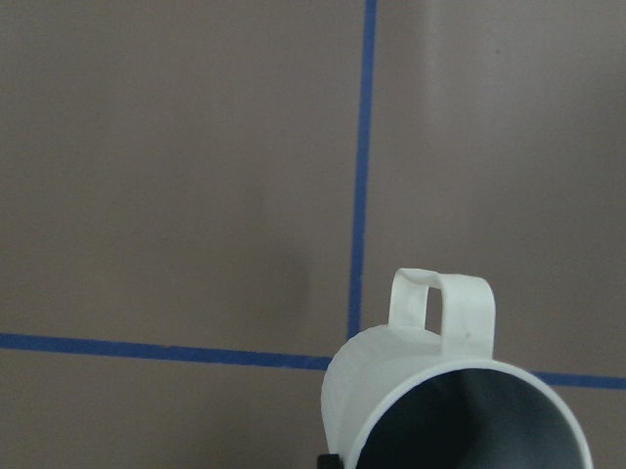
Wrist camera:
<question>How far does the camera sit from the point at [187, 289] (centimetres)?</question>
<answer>Approximately 32.5 centimetres.</answer>
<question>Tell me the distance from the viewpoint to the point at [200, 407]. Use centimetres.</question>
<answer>Approximately 31.5 centimetres.</answer>
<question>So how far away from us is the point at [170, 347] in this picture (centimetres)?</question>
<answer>Approximately 31.7 centimetres.</answer>
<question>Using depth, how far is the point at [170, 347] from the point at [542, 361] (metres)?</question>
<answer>Approximately 0.289 metres.</answer>
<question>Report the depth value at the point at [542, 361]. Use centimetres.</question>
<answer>Approximately 36.6 centimetres.</answer>
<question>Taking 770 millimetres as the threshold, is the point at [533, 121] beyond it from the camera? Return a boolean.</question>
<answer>False</answer>
